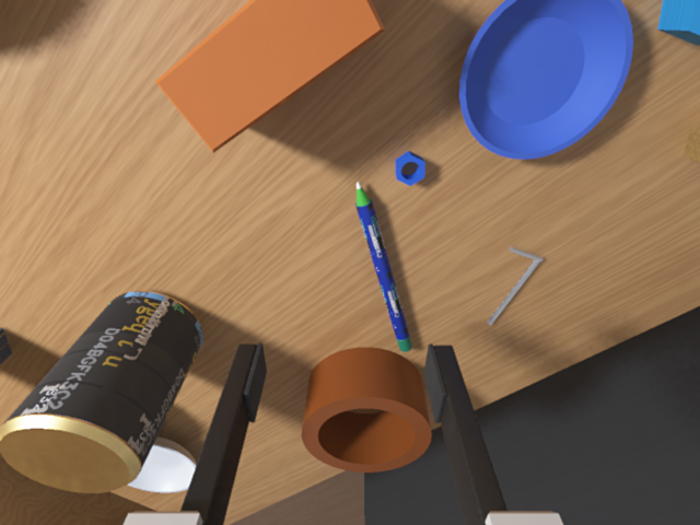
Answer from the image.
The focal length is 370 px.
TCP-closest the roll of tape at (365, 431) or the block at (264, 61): The block.
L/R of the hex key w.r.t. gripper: Right.
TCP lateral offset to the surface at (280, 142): Left 38 millimeters.
